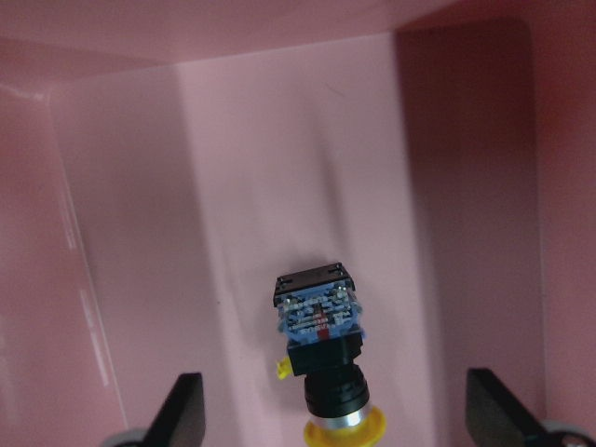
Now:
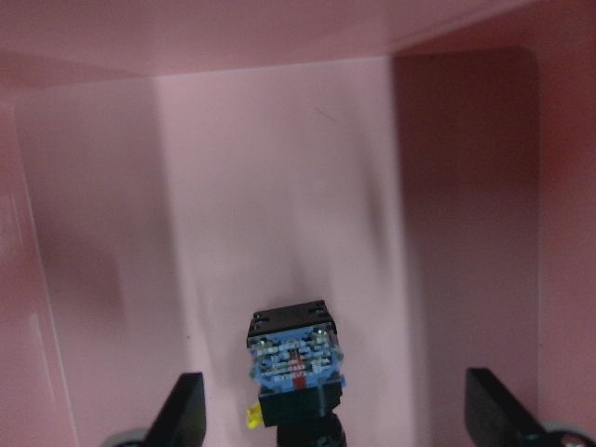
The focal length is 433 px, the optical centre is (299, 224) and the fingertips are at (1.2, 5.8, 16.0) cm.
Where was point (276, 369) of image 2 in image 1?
[302, 323]
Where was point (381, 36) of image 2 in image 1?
[383, 13]
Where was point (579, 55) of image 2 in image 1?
[570, 21]
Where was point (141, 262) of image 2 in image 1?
[171, 235]
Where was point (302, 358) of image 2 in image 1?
[325, 311]
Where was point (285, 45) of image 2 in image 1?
[296, 27]
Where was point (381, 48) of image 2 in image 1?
[384, 25]
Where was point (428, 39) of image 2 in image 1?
[427, 14]
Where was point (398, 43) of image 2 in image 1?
[399, 19]
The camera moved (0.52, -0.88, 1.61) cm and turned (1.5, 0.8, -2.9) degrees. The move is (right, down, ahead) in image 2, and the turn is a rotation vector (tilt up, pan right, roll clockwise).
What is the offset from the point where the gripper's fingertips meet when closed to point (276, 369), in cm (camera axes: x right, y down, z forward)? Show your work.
Same point in image 1: (302, 323)
Lens distortion: small
With the camera's turn undone = (302, 323) rotated by (-1.5, -0.8, 2.9) degrees = (291, 335)
Parallax in y = 335 − 369 = -34 px
Pixels from centre = 335 − 224 = 111 px
Depth = (focal length × move down − pixels from centre × move ahead) / parallax = (433 × (-0.88) − 111 × 1.61) / (-34) = (-381.04 − 178.71) / (-34) = -559.75 / (-34) = 16.5 cm
Right of the camera = (x − centre x) × depth / focal length = (276 − 299) × 16.5 / 433 = -0.9 cm
Down from the camera = (y − centre y) × depth / focal length = (369 − 224) × 16.5 / 433 = 5.5 cm
From the fingertips = (right, down, depth) − fingertips = (-0.9, 5.5, 16.5) − (1.2, 5.8, 16.0) = (-2.1, -0.3, 0.5) cm
Between the fingers? maybe
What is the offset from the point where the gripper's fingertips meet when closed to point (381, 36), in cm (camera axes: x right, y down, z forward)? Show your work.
Same point in image 1: (383, 13)
Lens distortion: small
With the camera's turn undone = (383, 13) rotated by (-1.5, -0.8, 2.9) degrees = (386, 32)
Parallax in x = 386 − 381 = 5 px, too small to triangulate
Depth ≈ 15.4 cm
Right of the camera = (x − centre x) × depth / focal length = (381 − 299) × 15.4 / 433 = 2.9 cm
Down from the camera = (y − centre y) × depth / focal length = (36 − 224) × 15.4 / 433 = -6.7 cm
From the fingertips = (right, down, depth) − fingertips = (2.9, -6.7, 15.4) − (1.2, 5.8, 16.0) = (1.7, -12.5, -0.6) cm
Between the fingers? no
